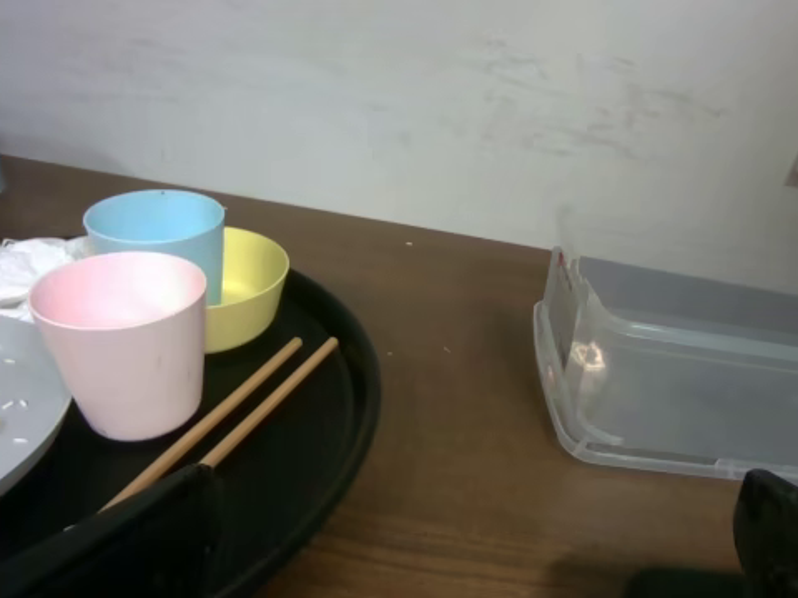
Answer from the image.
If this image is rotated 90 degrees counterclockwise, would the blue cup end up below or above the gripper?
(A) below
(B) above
(A)
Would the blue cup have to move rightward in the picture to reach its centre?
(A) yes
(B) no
(A)
